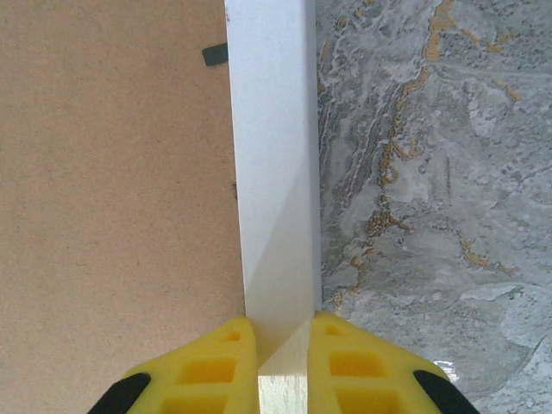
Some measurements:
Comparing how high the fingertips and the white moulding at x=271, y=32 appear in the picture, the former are lower.
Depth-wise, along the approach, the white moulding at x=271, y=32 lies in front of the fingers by 2.2 centimetres.
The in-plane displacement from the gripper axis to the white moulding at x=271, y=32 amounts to 0.2 centimetres left and 7.6 centimetres up.
